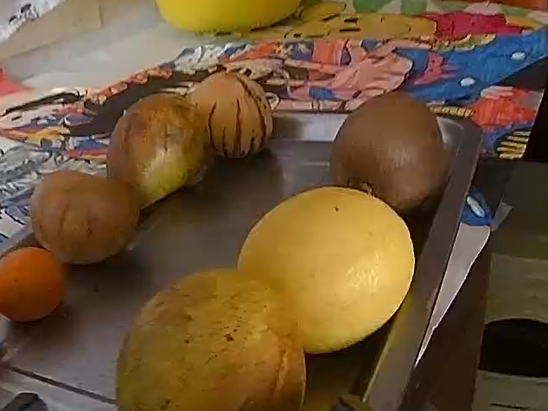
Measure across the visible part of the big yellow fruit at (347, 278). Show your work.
Physical span ~ 5.3 cm
Edges: (285, 200), (384, 323)
Span in the image = sqrt((384 - 285)**2 + (323 - 200)**2) = 158 px
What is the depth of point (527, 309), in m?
0.769
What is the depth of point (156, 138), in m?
0.334
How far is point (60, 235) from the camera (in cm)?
28.6
